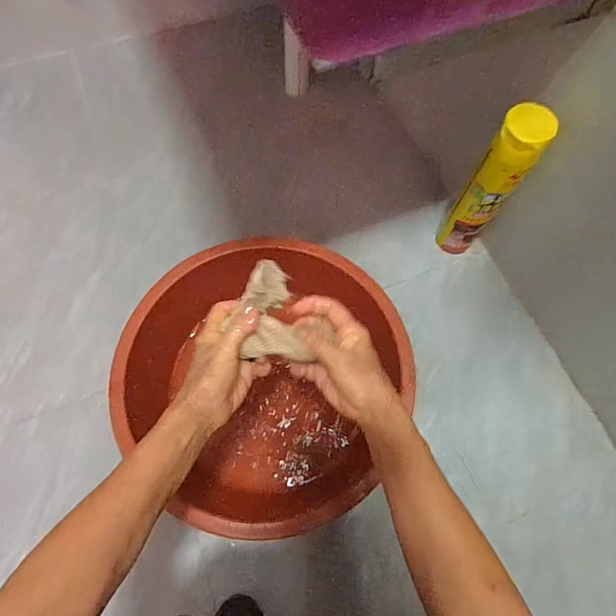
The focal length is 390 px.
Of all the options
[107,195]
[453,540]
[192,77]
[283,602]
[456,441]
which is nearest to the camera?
[453,540]

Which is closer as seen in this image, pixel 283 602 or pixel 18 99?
pixel 283 602

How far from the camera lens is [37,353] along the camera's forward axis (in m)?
0.642

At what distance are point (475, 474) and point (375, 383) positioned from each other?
350mm

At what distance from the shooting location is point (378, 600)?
507 mm

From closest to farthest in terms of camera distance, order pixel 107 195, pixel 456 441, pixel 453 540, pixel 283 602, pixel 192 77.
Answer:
pixel 453 540 < pixel 283 602 < pixel 456 441 < pixel 107 195 < pixel 192 77

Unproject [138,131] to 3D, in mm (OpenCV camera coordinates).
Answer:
(-338, -351, 787)

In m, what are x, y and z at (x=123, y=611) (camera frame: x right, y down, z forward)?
(-0.234, 0.384, 0.499)

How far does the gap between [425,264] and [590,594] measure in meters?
0.525

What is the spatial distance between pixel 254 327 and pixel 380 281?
0.368 meters

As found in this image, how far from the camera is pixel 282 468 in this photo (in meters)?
0.572

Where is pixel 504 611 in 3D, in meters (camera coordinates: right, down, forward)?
(0.136, 0.210, 0.274)

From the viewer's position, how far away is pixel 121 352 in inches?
20.55

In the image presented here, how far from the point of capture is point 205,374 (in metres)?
0.349

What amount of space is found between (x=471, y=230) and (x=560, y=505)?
1.401 ft

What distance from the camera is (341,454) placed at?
57.0cm

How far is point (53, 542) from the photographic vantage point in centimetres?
26.7

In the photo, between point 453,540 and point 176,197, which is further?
point 176,197

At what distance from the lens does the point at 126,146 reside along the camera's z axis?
30.54 inches

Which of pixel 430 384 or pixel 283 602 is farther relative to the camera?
pixel 430 384

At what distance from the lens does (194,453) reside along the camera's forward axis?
0.341 metres

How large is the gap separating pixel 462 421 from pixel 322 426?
0.221 m

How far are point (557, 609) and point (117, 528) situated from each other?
0.588 m
